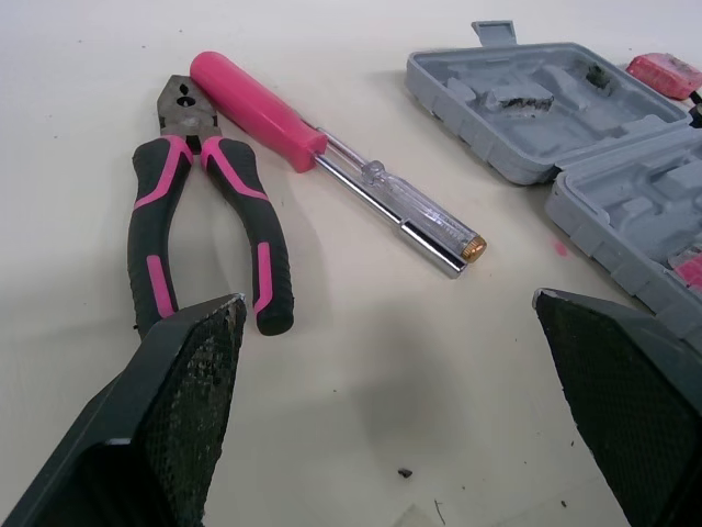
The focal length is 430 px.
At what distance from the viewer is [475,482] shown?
0.430 feet

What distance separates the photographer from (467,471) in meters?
0.13

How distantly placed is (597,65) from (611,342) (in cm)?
32.0

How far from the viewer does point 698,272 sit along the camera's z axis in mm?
191

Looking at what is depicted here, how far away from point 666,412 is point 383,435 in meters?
0.09

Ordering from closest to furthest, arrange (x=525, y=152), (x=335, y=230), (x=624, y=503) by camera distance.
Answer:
1. (x=624, y=503)
2. (x=335, y=230)
3. (x=525, y=152)

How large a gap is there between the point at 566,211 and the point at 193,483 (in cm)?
20.8

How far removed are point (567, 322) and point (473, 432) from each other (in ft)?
0.22

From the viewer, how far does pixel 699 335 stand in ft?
0.56

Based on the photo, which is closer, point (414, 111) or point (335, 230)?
point (335, 230)

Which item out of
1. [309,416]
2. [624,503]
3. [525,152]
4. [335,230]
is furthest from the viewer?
[525,152]

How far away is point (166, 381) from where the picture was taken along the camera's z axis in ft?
0.20

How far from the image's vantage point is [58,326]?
135mm

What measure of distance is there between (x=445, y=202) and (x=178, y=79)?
14.7 cm

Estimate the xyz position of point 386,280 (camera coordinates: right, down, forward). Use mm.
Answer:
(14, 6, 174)

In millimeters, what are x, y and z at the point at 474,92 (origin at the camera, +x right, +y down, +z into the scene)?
(79, -111, 275)

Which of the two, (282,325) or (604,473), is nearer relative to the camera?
(604,473)

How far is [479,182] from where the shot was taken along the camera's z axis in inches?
9.02

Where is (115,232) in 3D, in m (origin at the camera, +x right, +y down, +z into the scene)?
(-0.089, -0.012, 0.162)

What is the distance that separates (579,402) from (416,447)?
0.06 metres

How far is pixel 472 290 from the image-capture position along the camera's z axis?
181 mm

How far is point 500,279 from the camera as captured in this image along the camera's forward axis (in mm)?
189
